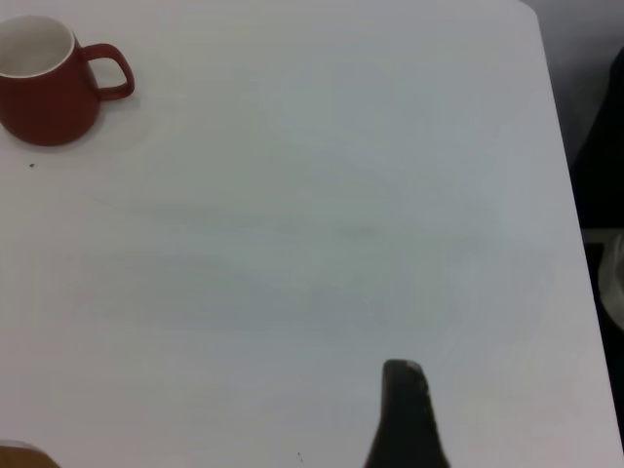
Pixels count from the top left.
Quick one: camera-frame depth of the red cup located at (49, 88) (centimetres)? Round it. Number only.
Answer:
50
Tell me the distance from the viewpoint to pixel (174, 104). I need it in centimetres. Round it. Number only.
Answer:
60
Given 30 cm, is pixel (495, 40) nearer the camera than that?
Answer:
No
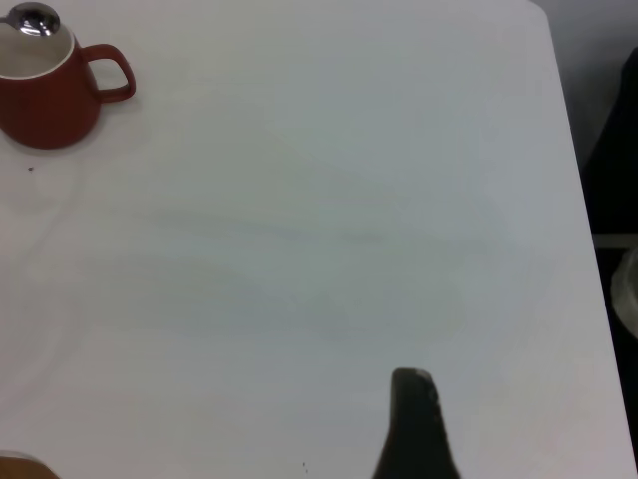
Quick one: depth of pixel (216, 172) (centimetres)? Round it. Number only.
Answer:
56
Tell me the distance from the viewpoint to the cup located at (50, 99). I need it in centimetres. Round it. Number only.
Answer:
50
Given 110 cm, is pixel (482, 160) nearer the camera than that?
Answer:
Yes
